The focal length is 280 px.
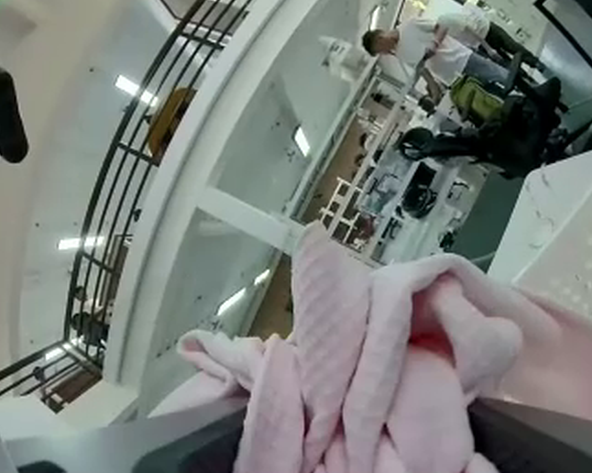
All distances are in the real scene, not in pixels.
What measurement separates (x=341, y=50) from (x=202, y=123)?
155.9cm

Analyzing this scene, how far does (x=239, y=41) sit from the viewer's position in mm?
2517

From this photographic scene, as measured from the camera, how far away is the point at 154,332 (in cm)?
299.9

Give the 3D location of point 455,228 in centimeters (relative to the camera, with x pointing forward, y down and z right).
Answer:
(271.8, -11.7, 174.3)

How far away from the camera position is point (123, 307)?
9.420 ft

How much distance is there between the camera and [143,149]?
3080 millimetres

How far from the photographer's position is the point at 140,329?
296.7cm

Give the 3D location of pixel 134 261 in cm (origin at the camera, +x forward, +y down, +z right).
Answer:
(280.5, 22.9, -167.4)

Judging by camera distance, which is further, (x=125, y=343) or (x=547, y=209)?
(x=125, y=343)

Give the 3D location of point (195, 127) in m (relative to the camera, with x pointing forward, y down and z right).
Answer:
(2.621, -1.030, -0.982)

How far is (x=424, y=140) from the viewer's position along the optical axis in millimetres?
1313

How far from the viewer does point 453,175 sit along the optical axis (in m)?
2.505

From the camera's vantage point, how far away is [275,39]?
8.371 ft

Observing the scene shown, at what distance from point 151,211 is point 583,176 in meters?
3.105

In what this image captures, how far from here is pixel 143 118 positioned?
307.2 cm

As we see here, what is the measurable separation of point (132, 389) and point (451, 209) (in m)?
4.411

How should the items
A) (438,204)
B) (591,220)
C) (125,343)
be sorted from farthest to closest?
(125,343) → (438,204) → (591,220)

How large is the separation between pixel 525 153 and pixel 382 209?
1.521 meters

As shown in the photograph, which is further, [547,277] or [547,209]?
[547,209]

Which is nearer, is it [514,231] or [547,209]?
[547,209]

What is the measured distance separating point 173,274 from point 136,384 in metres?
1.536

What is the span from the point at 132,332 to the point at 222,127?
7.915 ft

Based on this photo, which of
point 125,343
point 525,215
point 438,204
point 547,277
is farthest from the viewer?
point 125,343
